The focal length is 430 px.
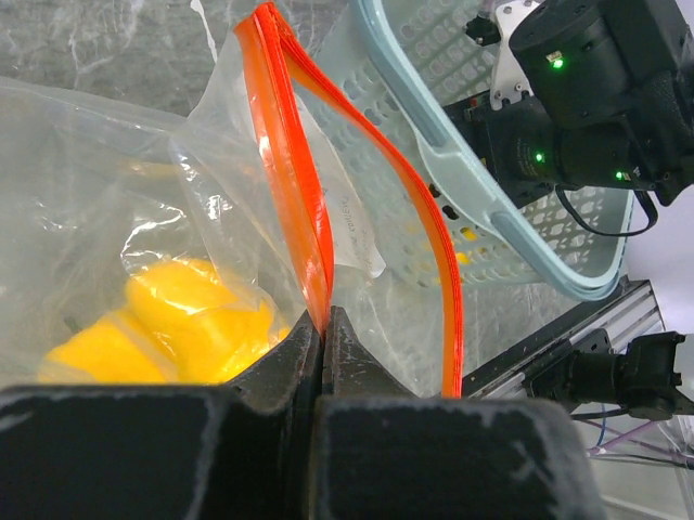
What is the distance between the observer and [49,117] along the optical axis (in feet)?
0.974

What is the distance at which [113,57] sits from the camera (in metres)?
0.326

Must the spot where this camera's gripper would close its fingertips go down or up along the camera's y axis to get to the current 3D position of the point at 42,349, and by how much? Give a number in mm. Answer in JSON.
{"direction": "down", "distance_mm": 38}

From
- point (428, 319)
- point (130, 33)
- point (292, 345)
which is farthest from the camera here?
point (428, 319)

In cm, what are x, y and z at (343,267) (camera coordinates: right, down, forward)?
(-0.3, 0.4, 40.4)

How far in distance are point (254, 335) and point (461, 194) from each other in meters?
0.151

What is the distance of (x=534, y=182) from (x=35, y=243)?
355 millimetres

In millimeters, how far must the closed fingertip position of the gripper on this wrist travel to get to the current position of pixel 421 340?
309

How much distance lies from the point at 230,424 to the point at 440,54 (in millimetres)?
427

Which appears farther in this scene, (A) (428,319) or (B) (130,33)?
(A) (428,319)

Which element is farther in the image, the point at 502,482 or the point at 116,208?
the point at 116,208

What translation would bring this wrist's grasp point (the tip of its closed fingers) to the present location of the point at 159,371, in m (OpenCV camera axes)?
(-0.105, 0.041, 0.085)

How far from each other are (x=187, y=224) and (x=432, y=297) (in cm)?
26.1

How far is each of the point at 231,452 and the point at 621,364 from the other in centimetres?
57.8

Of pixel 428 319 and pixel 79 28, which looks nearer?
pixel 79 28

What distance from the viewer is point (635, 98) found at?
217mm

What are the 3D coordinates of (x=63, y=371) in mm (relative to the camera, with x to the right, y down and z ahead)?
(-152, 58, 227)

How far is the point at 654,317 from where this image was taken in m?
0.722

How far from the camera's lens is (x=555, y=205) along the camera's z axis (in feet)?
1.310

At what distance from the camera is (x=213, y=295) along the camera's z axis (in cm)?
25.9

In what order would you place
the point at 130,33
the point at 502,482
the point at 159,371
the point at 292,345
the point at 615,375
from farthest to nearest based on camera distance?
the point at 615,375 > the point at 130,33 > the point at 159,371 > the point at 292,345 > the point at 502,482

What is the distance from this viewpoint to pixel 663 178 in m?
0.237

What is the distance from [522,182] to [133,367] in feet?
0.965

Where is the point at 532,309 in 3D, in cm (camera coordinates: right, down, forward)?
(24.3, 6.0, 55.0)

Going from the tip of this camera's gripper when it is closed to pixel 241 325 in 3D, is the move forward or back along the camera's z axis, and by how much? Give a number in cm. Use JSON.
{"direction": "forward", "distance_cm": 10.3}

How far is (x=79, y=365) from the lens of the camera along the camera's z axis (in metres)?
0.227

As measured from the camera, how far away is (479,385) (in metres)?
0.484
